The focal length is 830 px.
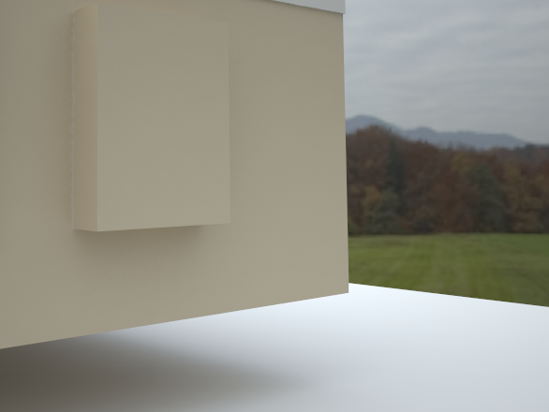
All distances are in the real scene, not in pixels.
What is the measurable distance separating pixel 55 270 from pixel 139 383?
2.20 m

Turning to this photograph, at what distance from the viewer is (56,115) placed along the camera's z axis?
4938mm

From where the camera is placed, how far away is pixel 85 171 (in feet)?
16.2

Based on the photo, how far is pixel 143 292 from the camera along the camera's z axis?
17.9 ft

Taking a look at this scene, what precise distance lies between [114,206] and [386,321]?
5427mm

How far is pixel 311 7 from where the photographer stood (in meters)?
6.52

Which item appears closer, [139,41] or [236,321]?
[139,41]

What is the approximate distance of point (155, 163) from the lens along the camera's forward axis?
16.9 feet

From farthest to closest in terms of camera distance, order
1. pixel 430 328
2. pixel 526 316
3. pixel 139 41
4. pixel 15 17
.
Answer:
pixel 526 316, pixel 430 328, pixel 139 41, pixel 15 17

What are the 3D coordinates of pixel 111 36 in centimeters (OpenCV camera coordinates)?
(-98, -102, 487)

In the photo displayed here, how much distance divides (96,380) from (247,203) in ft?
6.98

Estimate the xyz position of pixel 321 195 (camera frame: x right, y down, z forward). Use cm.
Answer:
(37, -9, 666)

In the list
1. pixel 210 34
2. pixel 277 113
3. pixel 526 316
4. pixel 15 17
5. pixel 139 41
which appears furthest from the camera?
pixel 526 316

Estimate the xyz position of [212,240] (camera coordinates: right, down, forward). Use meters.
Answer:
(-0.44, 0.24, 5.85)

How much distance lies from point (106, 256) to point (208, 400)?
5.68ft

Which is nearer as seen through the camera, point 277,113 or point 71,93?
point 71,93

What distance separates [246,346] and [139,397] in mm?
1995

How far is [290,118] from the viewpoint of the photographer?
640cm

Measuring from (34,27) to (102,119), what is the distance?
2.27 feet

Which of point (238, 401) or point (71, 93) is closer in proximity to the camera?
point (71, 93)

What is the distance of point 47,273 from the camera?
4.94 meters

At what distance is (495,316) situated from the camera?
10037 millimetres

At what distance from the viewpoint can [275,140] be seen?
6.29 meters
